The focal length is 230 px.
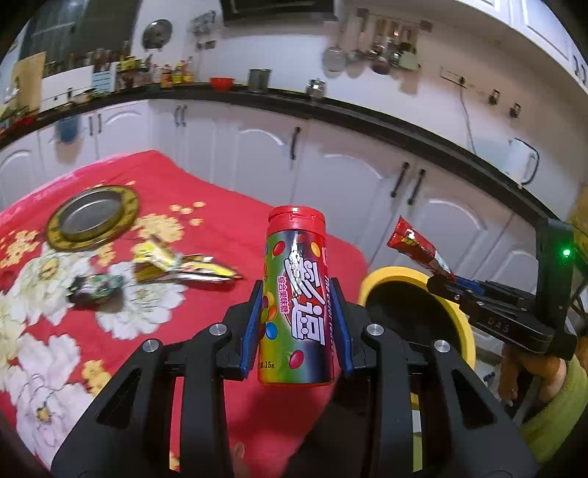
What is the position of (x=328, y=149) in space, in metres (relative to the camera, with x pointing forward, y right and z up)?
(0.740, 0.119, 0.293)

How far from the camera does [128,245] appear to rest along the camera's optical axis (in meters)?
0.250

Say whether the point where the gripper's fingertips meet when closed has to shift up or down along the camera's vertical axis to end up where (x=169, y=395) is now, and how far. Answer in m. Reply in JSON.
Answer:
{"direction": "down", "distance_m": 0.021}

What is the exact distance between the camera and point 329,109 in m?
0.663

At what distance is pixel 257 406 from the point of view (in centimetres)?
14.7

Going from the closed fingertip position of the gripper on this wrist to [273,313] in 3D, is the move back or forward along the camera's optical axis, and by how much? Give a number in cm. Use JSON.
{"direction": "back", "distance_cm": 3.6}

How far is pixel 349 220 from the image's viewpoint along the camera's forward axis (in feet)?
2.693

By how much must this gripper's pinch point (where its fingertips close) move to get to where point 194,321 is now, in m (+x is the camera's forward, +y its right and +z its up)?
(0.069, -0.099, -0.053)

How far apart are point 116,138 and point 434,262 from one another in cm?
167.8

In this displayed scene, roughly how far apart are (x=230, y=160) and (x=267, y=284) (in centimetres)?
100.3

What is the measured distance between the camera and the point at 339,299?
0.326 ft

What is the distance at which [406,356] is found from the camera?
65 millimetres

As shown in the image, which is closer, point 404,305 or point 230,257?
point 230,257

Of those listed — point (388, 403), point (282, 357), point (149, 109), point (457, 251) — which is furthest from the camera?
point (149, 109)

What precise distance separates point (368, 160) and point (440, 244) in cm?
38.5

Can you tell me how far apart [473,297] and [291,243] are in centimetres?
16.5

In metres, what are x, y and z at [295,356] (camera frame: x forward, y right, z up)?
(0.084, 0.000, -0.050)

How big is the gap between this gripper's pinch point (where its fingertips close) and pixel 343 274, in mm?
194

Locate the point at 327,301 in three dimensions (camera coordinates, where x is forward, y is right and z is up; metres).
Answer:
(0.102, 0.016, -0.032)

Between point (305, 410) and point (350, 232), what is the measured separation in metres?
0.732

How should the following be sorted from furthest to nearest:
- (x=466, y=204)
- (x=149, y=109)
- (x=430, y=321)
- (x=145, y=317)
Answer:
(x=149, y=109) > (x=466, y=204) > (x=430, y=321) > (x=145, y=317)

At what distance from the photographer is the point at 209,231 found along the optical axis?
0.313 meters

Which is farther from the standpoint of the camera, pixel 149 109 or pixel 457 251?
pixel 149 109

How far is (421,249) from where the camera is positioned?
0.178 meters

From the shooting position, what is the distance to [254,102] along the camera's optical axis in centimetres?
78.9

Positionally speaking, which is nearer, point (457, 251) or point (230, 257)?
point (230, 257)

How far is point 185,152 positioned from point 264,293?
1303mm
